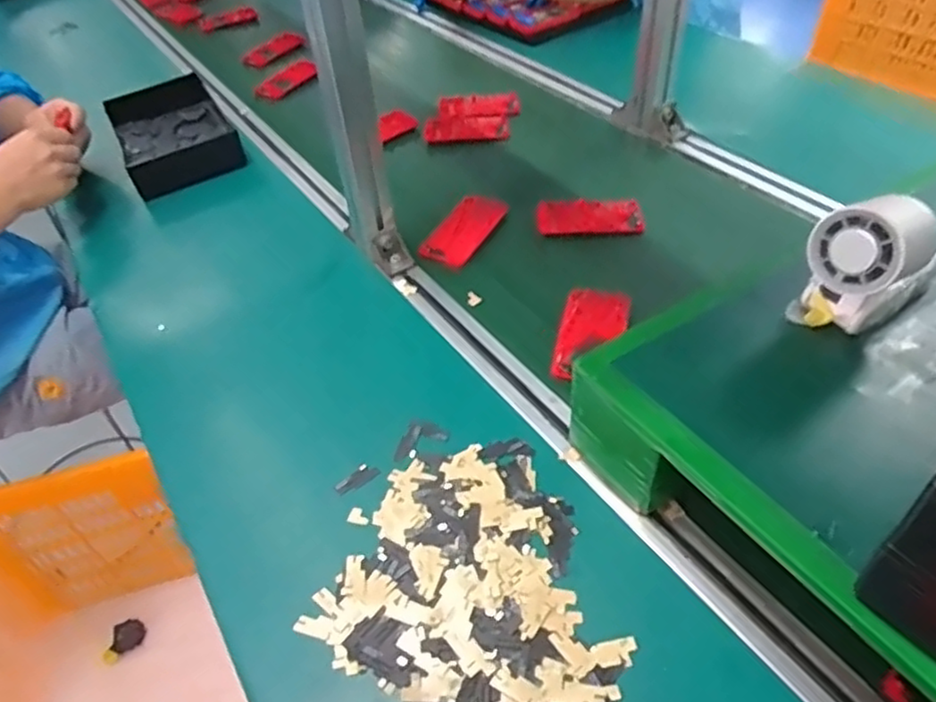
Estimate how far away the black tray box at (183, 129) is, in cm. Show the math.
Endpoints: (126, 171), (237, 132)
Actual size ≈ 18.6 cm
Size in pixels = √((237 - 126)² + (171 - 132)²) = 118 px
Focal length ≈ 670 px
Depth = focal length · actual size / size in pixels = 670 · 18.6 / 118 = 105.6 cm
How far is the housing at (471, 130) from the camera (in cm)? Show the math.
Endpoints: (422, 131), (509, 129)
Actual size ≈ 13.0 cm
Size in pixels = √((509 - 422)² + (131 - 129)²) = 87 px
Depth = focal length · actual size / size in pixels = 670 · 13.0 / 87 = 100.1 cm
